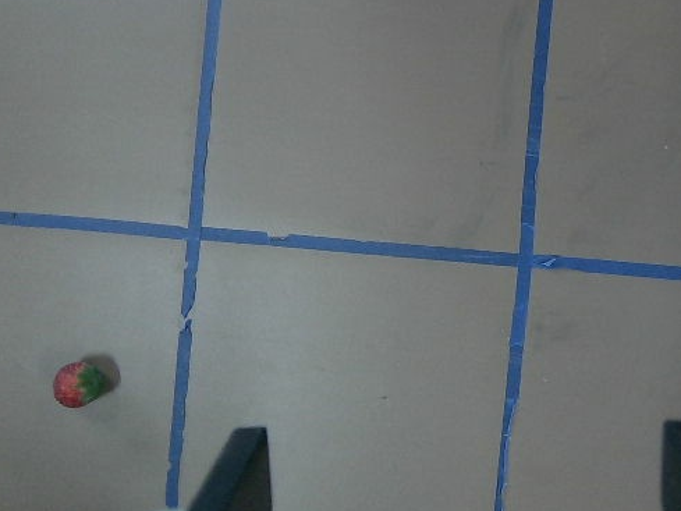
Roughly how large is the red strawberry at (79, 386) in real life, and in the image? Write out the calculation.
Actual size ~ 3.2 cm
Edges: (61, 368), (93, 400)
Size in pixels = sqrt((93 - 61)**2 + (400 - 368)**2) = 45 px
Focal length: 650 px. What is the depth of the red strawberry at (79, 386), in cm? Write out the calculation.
Distance = focal length * actual size / size in pixels = 650 * 3.2 / 45 = 46.2 cm
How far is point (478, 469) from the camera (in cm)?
47.2
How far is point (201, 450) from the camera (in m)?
0.479
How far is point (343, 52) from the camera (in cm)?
47.3
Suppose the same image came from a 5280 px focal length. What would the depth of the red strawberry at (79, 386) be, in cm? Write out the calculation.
Distance = focal length * actual size / size in pixels = 5280 * 3.2 / 45 = 375.5 cm
